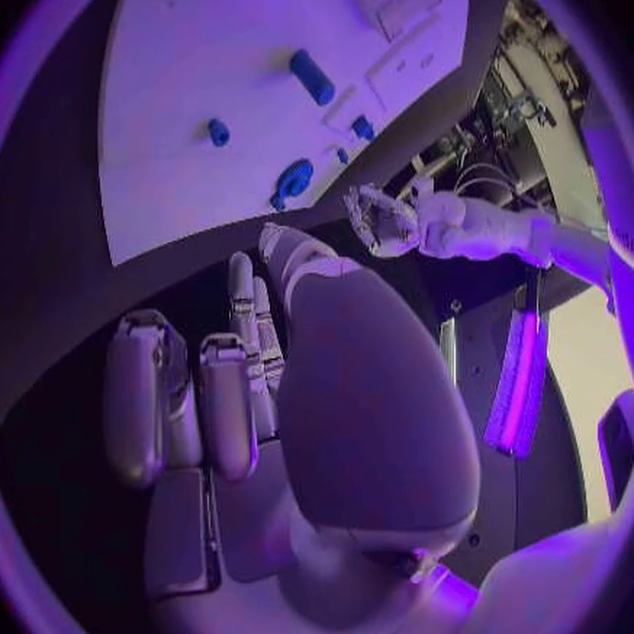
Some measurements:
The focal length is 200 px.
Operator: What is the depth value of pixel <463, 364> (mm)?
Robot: ~2340 mm.
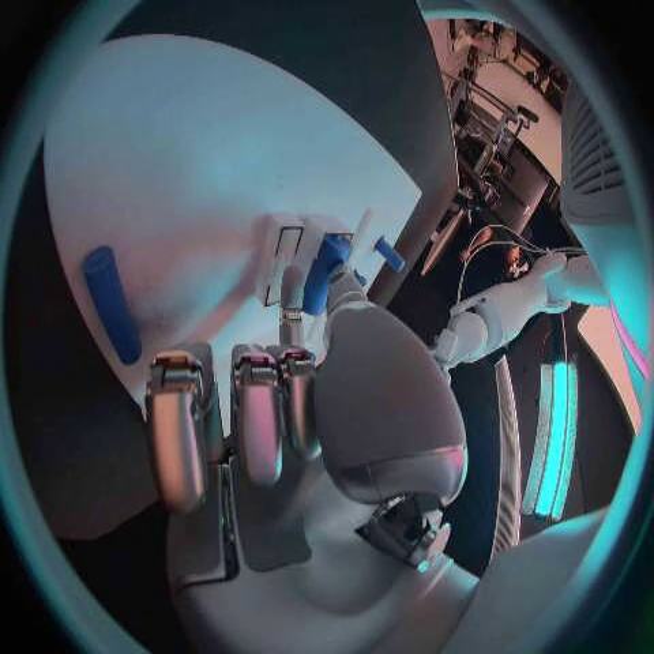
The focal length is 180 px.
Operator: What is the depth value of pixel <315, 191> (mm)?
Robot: ~117 mm.
